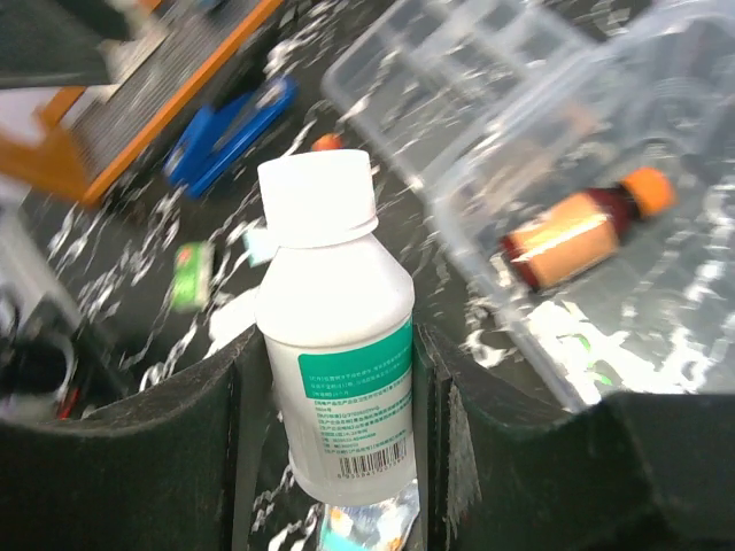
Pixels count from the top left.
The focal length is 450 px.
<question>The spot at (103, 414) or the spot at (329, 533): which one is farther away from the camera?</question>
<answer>Farther: the spot at (329, 533)</answer>
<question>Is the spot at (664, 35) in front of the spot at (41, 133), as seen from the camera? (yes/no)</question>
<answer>yes</answer>
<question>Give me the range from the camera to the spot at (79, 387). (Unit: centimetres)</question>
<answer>I'd estimate 47.4 centimetres.</answer>
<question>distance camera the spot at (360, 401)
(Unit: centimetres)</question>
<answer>The spot at (360, 401) sits about 11.9 centimetres away.</answer>
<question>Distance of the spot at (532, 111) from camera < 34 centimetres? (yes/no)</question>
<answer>yes</answer>
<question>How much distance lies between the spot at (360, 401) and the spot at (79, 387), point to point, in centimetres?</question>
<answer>roughly 47.5 centimetres</answer>
